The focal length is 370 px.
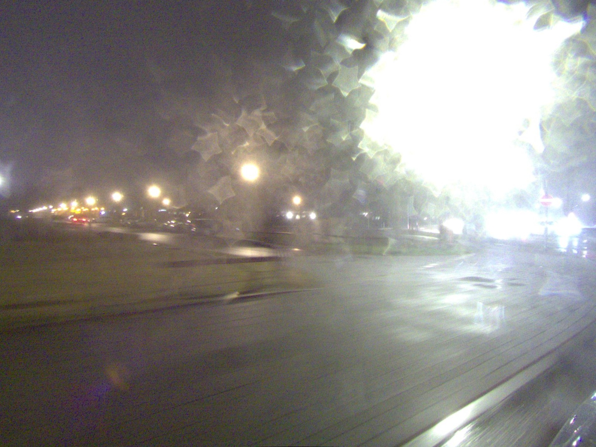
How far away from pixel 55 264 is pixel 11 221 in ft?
41.6

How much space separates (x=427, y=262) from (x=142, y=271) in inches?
334

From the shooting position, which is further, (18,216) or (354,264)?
(18,216)

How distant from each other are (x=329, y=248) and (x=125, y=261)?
976 centimetres

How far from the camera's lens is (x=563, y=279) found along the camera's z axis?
9.01m

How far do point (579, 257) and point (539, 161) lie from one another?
5.96m

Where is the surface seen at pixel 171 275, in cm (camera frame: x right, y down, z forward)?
(-280, 110, 820)

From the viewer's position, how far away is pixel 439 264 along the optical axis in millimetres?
11617

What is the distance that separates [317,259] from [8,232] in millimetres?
16444

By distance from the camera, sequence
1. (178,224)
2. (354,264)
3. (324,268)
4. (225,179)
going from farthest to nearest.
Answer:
(225,179) > (178,224) > (354,264) > (324,268)

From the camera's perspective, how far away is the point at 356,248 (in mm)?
17376

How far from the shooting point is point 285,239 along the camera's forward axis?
23.2 meters

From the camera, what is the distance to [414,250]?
16.1 metres

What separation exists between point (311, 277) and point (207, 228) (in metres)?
26.3

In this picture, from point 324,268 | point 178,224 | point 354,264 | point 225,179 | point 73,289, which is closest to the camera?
point 73,289

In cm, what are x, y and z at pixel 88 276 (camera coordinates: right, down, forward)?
(-443, 107, 784)

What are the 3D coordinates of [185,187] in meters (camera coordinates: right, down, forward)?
(-19.85, -6.03, 65.21)

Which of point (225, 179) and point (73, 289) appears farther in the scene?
point (225, 179)

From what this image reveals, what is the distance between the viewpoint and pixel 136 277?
7.76m

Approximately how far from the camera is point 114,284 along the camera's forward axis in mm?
6981

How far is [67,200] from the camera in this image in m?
36.2

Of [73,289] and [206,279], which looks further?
[206,279]

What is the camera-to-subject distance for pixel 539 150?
1861cm
